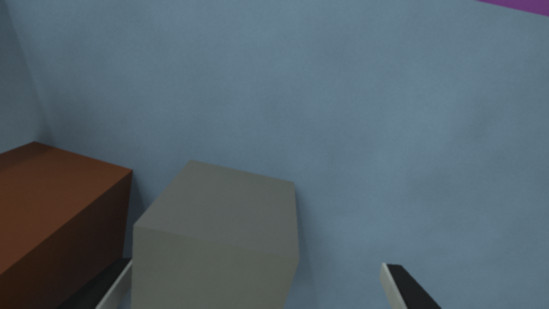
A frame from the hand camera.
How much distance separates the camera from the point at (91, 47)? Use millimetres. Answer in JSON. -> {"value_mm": 100}
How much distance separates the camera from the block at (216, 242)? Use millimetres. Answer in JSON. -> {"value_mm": 73}
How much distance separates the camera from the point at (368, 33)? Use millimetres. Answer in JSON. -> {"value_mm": 95}
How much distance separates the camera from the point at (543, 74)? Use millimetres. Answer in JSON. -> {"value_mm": 97}
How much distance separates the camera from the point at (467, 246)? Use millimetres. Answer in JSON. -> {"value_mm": 127}
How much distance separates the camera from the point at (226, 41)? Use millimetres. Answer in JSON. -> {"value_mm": 97}
